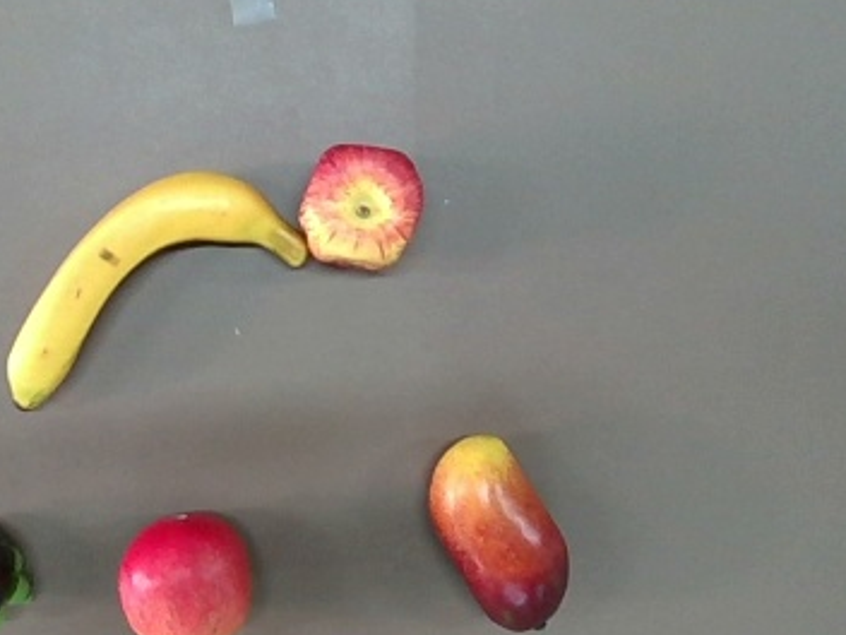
Sweeping the apple at [364, 203] away from the banana at [186, 208] means moving it which way in the image, right or left?
(A) left (B) right
B

Where should a text box go to avoid covering the banana at [186, 208], right or left?
(A) left (B) right
B

